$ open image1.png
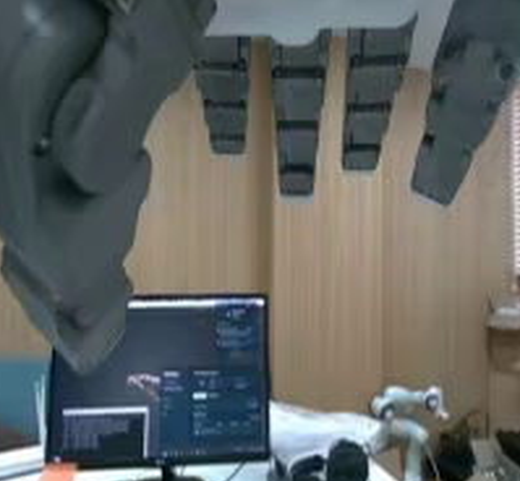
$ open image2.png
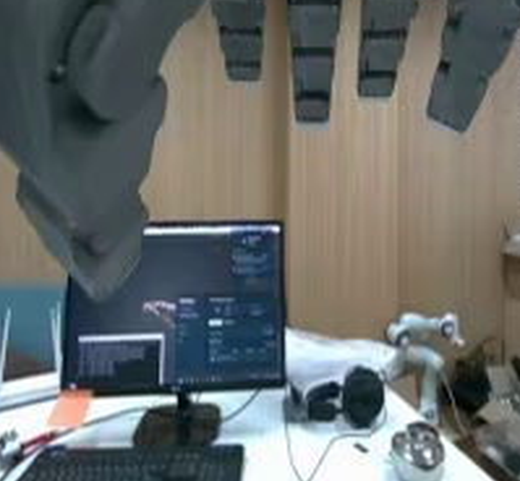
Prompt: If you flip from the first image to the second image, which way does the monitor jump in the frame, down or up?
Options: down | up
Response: up

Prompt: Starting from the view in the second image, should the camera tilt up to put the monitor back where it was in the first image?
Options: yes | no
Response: yes

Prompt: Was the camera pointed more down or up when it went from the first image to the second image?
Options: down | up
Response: down

